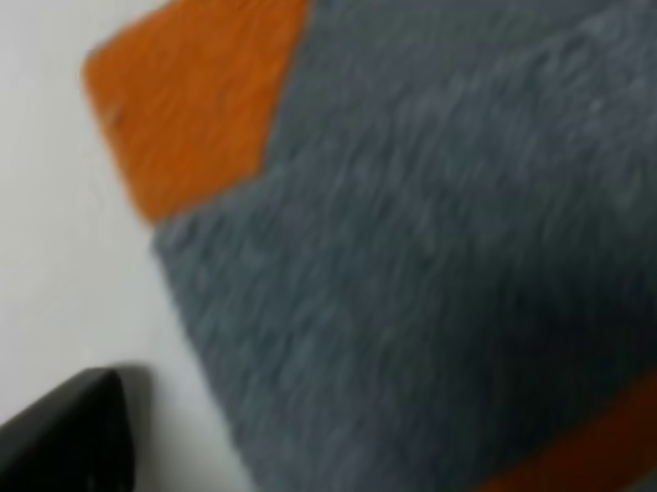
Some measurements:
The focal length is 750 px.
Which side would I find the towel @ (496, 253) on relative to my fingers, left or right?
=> right
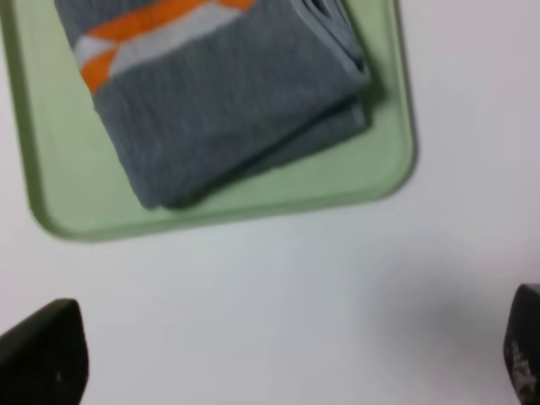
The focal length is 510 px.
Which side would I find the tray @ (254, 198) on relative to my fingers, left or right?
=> left
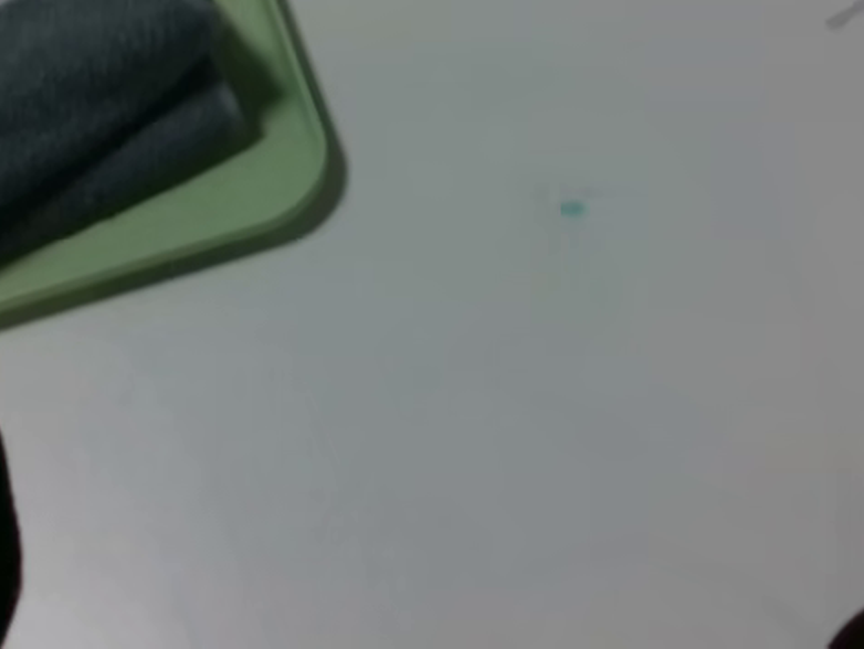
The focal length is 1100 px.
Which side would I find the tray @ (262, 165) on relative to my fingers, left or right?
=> left
